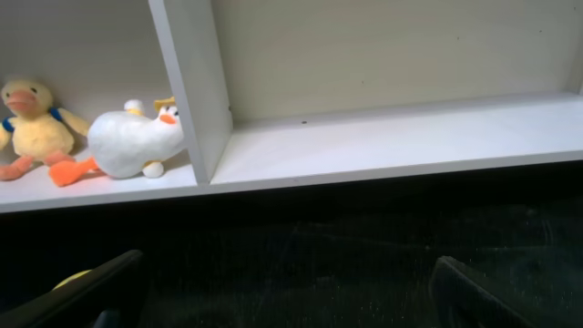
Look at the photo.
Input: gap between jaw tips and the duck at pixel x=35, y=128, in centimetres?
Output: 43.6 centimetres
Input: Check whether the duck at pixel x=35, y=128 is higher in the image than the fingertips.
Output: yes
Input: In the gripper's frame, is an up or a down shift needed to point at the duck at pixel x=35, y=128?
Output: down
